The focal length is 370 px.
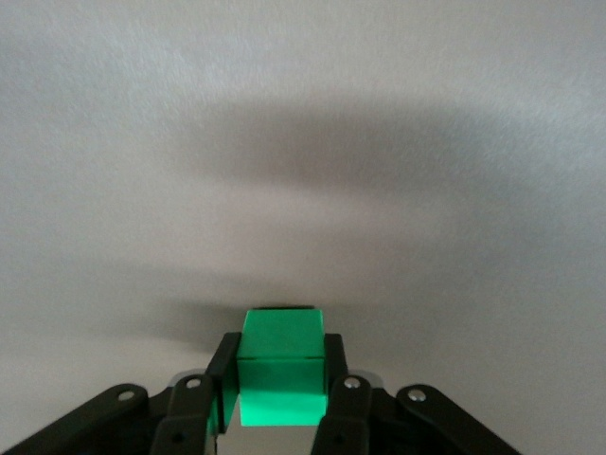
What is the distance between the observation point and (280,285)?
17.1 cm

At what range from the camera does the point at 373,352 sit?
0.600ft

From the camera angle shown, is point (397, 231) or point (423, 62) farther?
point (397, 231)

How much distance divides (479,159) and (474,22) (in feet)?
0.172

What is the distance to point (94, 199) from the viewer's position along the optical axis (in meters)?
0.158

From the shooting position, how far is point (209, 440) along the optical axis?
94 millimetres

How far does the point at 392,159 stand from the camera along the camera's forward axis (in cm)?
15.4

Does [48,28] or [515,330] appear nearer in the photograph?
[48,28]

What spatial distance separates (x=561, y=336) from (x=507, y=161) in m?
0.096

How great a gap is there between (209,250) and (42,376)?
0.114m

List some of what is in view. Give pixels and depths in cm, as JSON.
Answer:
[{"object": "green cube", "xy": [276, 371], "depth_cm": 13.8}]

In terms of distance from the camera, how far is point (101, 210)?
15.9cm

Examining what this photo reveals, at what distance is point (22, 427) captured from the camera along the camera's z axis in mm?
196

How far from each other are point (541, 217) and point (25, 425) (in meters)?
0.279

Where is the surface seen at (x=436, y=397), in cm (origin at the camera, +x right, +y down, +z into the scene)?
(3.9, 4.9, 10.8)

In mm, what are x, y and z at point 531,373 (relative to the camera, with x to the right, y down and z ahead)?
(117, 73, 188)

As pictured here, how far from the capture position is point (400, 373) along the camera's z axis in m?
0.187
